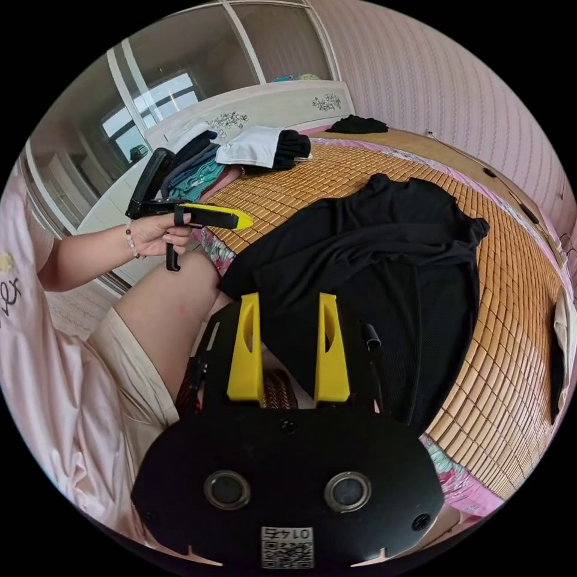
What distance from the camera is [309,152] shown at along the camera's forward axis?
0.500 m

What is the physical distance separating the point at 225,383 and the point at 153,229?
0.851 feet

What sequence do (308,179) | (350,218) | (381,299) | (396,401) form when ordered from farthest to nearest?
(308,179)
(350,218)
(381,299)
(396,401)

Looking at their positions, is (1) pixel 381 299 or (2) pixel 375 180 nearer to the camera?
(1) pixel 381 299

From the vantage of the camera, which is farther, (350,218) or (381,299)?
(350,218)

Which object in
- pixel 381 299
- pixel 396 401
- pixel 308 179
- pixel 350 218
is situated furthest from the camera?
pixel 308 179

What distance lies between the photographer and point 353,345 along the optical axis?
0.253ft

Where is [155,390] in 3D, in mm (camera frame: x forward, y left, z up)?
(192, 216, -155)

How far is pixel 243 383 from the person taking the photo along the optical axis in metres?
0.062

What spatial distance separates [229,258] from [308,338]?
0.847 feet

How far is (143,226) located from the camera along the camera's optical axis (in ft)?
0.609

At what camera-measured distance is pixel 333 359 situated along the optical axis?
0.235 ft

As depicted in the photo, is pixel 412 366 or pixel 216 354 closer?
pixel 216 354

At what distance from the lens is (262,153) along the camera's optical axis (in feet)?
1.596

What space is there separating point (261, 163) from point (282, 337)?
2.018 ft

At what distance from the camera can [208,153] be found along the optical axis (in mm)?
466

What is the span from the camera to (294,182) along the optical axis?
488mm

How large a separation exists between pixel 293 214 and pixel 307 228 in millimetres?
65

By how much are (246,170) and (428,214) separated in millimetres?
668

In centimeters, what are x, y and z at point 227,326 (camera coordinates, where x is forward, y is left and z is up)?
(8.8, 3.4, -1.8)

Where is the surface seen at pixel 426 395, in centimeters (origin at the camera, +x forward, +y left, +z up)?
(14.6, -17.3, -12.8)

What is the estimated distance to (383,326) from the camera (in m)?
0.207

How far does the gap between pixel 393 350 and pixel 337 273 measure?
0.146 meters
